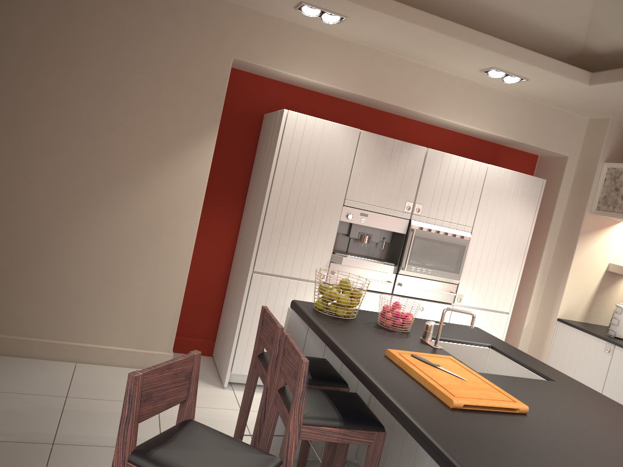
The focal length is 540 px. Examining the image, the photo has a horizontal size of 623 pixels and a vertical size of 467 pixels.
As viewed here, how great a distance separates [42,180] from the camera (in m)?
3.97

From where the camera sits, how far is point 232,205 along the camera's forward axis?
191 inches

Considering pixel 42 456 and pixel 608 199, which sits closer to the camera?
pixel 42 456

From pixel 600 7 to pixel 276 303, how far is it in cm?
319

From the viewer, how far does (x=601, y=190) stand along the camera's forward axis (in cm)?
515

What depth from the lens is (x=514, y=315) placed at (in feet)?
18.6

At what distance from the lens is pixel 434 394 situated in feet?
7.22

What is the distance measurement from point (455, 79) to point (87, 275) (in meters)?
3.55

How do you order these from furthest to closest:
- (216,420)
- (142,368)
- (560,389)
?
(142,368)
(216,420)
(560,389)

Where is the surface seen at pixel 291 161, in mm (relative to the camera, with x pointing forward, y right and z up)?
(4205, -159, 537)

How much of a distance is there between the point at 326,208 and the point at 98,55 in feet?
6.74

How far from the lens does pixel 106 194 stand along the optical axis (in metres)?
4.12

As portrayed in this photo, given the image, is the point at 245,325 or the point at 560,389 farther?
the point at 245,325

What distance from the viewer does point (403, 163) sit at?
4499 mm

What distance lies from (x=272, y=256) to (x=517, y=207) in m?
2.31

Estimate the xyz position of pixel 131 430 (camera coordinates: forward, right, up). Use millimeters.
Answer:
(1767, -591, -657)

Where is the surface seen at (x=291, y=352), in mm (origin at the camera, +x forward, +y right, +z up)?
(2472, -91, -562)

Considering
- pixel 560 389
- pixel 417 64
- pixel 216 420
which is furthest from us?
pixel 417 64

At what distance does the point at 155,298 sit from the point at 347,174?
185cm

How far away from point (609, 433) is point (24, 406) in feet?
10.7

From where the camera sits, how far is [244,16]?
13.9ft

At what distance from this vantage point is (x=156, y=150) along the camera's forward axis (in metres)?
4.18

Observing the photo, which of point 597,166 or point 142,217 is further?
point 597,166
